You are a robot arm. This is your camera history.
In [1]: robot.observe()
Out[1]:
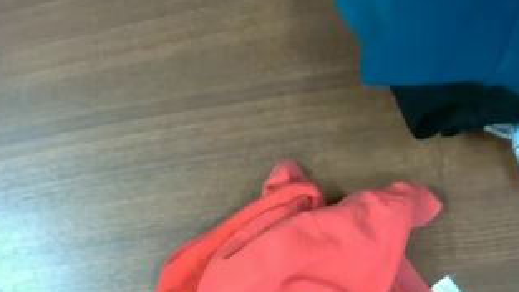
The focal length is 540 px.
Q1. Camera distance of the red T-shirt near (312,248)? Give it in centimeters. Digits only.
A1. 33.3

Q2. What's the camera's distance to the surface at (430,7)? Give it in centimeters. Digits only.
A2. 33.8

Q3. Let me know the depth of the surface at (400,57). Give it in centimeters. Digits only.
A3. 34.8

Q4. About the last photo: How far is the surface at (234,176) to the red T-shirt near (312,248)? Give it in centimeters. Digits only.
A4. 11.6

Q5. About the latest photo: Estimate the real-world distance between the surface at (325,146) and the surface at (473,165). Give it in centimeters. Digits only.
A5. 10.9

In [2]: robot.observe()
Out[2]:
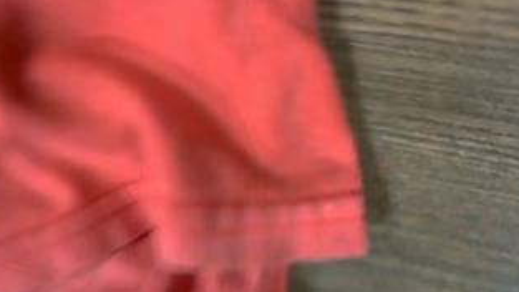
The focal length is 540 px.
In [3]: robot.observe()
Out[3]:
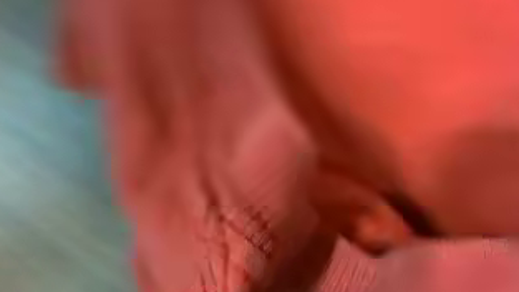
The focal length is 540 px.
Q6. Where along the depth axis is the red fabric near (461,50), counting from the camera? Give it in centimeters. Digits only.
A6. 13.9

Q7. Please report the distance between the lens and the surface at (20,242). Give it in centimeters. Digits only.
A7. 22.9

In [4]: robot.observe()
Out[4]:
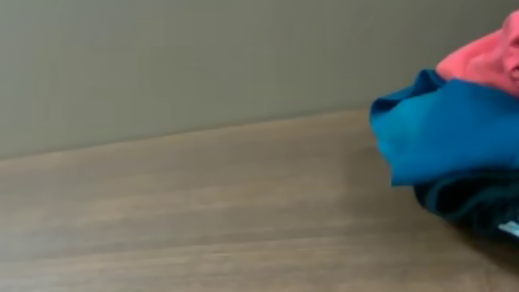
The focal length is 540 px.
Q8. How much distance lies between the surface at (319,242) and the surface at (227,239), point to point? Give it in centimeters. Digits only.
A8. 7.8

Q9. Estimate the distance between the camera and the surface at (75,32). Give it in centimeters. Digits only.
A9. 61.0

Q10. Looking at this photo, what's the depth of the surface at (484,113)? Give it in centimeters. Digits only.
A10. 35.9

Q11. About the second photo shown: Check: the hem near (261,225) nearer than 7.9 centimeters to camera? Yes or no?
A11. No.

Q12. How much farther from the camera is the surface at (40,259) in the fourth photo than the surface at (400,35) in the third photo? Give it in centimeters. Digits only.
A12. 34.1

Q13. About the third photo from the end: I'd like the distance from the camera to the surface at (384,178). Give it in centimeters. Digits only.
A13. 13.5

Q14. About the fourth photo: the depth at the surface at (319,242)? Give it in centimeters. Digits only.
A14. 42.1

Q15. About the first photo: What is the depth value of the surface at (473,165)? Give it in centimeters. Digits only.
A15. 40.3

